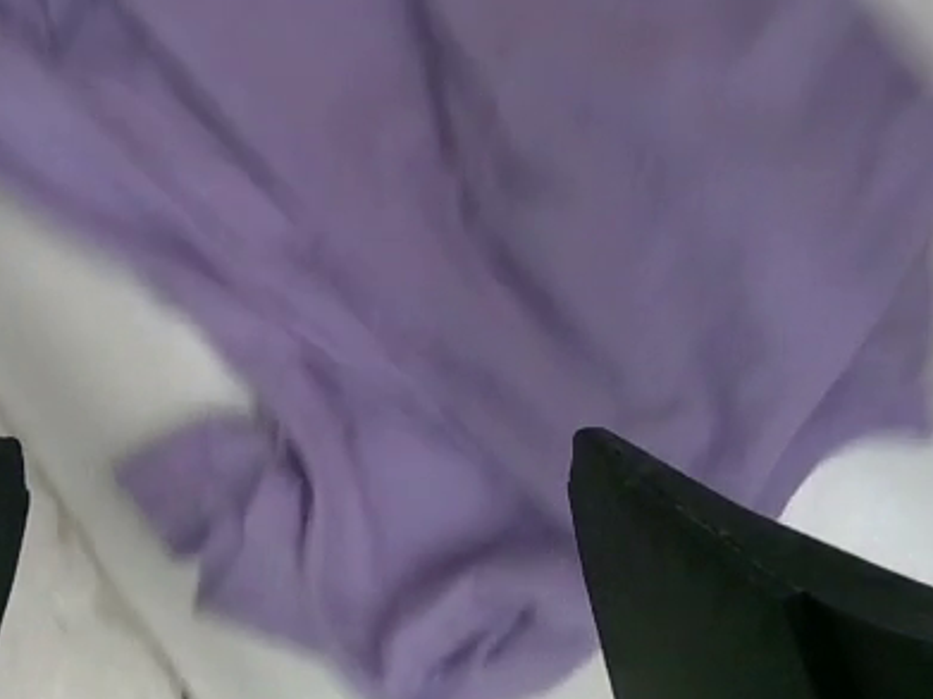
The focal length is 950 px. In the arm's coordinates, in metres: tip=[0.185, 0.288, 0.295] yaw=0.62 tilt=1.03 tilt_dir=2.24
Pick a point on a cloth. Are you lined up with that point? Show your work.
Cloth: pixel (597, 163)
Spot straight below the gripper: (366, 470)
Offset right in the image: about 0.095 m
Offset up in the image: about 0.120 m
Image right, in the arm's axes = (cos(yaw), sin(yaw)) = (cos(0.62), sin(0.62)) = (0.814, 0.581)
Image up, in the arm's axes = (-sin(yaw), cos(yaw)) = (-0.581, 0.814)
Move = offset right * image right + offset up * image up = 0.095 * (0.814, 0.581) + 0.120 * (-0.581, 0.814) = (0.008, 0.153) m
Target = tip + move = (0.185, 0.288) + (0.008, 0.153) = (0.193, 0.441) m
Length of the move = sqrt(0.008^2 + 0.153^2) = 0.153 m
Lined up (within 0.02 m)? 0.153 >= 0.02, so no
